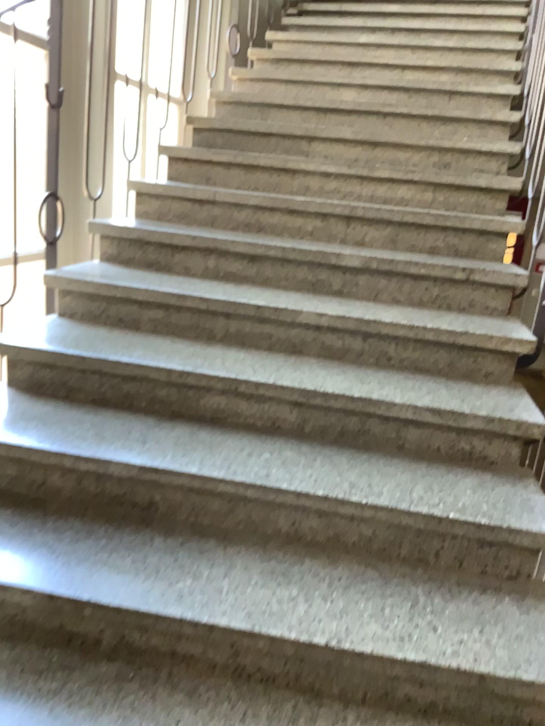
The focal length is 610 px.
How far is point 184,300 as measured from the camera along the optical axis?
6.65ft

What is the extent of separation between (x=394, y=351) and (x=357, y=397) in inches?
12.1

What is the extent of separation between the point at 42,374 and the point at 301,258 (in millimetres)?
991

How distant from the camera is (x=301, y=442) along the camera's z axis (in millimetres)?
1757

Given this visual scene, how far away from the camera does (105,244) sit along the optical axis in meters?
2.39

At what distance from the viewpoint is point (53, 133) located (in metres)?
2.08

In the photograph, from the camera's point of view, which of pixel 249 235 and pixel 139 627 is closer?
pixel 139 627

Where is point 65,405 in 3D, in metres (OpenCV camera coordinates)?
(-0.62, 0.15, 1.83)

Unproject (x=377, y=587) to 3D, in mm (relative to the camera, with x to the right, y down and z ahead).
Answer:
(241, 527, 1388)

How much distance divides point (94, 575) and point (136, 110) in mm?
2137

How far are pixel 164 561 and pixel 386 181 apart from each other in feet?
6.47

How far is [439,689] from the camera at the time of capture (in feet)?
3.91

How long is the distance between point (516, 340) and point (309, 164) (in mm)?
1382

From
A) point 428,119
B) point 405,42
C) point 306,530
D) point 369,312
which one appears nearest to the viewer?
point 306,530

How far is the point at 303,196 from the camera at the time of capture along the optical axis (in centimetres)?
266

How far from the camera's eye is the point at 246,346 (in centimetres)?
203

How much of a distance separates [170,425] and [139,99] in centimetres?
168

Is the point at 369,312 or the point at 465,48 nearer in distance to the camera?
the point at 369,312

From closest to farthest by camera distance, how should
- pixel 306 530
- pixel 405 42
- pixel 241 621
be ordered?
pixel 241 621 → pixel 306 530 → pixel 405 42

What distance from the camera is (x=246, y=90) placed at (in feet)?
11.4

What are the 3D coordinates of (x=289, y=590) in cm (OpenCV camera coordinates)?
(4, 52, 135)

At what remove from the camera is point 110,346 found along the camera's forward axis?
203 cm

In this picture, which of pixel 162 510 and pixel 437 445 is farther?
pixel 437 445
